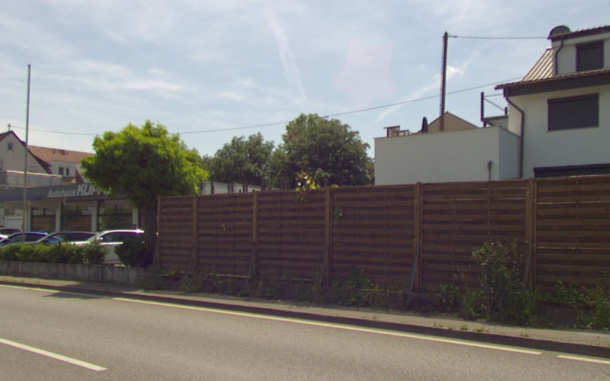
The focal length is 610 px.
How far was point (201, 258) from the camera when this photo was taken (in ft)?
45.0

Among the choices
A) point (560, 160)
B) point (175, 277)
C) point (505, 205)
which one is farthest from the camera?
point (560, 160)

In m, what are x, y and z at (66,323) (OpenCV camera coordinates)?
(-3.88, 2.10, 9.62)

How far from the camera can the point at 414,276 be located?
1023 cm

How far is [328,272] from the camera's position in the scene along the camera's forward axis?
11418 millimetres

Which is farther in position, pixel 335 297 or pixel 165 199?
pixel 165 199

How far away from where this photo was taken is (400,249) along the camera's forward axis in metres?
10.6

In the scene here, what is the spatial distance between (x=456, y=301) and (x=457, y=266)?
2.01 ft

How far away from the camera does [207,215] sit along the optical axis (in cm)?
1369

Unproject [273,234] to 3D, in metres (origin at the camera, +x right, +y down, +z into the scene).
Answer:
(-0.65, 0.88, 12.41)

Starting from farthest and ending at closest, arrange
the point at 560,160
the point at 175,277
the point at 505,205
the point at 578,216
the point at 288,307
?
the point at 560,160, the point at 175,277, the point at 288,307, the point at 505,205, the point at 578,216

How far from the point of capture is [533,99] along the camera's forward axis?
2348 cm

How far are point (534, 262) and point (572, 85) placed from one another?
49.2 feet

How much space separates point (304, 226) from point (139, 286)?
4933mm

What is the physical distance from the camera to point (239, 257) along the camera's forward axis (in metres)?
12.9

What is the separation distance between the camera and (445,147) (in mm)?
22694

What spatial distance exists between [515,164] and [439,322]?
51.9 feet

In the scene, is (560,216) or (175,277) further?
(175,277)

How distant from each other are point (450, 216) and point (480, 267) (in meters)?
0.95

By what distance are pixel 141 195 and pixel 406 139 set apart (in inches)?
451

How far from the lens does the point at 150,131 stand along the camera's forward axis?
1646 centimetres

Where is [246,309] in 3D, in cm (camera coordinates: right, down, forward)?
(-105, 205, 1065)

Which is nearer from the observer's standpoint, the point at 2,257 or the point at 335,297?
the point at 335,297
